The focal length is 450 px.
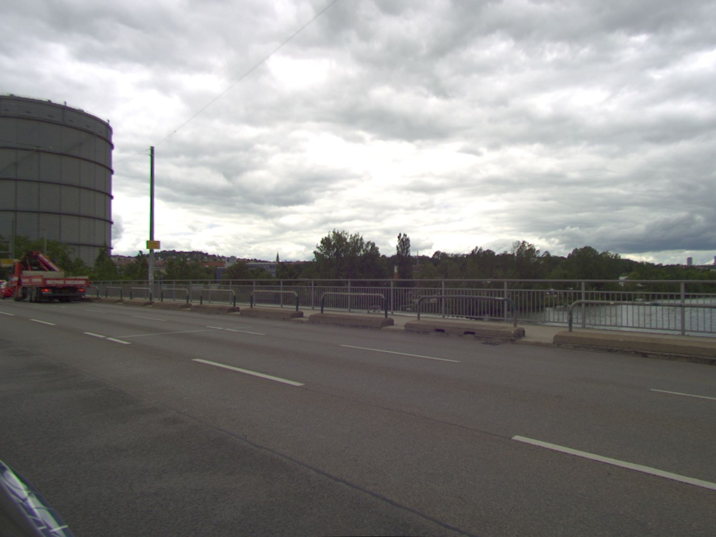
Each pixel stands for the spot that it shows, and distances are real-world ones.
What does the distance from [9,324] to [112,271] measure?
192 ft

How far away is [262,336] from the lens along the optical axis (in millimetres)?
11253

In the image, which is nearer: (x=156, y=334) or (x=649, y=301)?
(x=649, y=301)

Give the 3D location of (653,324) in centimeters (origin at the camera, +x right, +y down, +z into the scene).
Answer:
(740, 136, 1088)

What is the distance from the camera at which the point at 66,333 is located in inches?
459

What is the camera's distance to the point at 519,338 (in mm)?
10188

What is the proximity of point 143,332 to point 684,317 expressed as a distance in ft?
44.2

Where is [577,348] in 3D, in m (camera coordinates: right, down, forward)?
(4.56, 1.63, 9.10)

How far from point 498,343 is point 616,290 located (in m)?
3.86

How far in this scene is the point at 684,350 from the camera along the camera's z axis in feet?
26.4

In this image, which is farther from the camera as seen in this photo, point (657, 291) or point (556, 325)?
point (556, 325)

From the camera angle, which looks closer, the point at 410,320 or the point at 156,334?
the point at 156,334

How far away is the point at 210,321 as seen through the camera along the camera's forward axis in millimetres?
15292

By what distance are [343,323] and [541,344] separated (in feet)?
20.8

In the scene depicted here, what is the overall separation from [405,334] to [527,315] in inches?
154

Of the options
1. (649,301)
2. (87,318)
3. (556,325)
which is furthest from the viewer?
(87,318)

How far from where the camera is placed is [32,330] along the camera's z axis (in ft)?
41.4

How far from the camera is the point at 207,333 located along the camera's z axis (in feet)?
39.0

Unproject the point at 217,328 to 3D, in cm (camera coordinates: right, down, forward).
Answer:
(-406, 169, 1318)

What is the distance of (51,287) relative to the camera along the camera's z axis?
30.0 metres

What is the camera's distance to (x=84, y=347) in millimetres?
9190

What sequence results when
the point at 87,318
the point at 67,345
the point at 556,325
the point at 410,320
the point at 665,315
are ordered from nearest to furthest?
the point at 67,345 < the point at 665,315 < the point at 556,325 < the point at 410,320 < the point at 87,318

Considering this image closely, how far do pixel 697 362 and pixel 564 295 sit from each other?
4.76 metres
